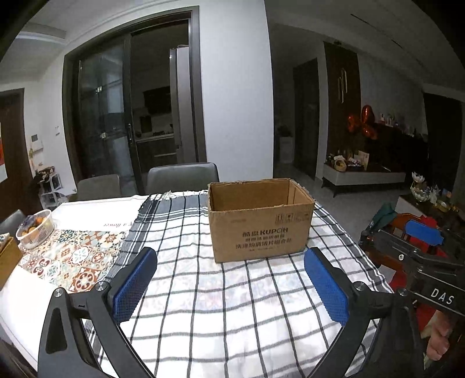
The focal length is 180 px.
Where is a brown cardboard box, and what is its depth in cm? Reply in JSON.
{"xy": [264, 218], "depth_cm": 35.9}
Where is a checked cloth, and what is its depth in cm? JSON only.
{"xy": [204, 318], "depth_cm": 28.0}
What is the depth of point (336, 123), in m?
2.095
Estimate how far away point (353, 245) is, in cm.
41.4
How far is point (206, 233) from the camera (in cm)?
52.6
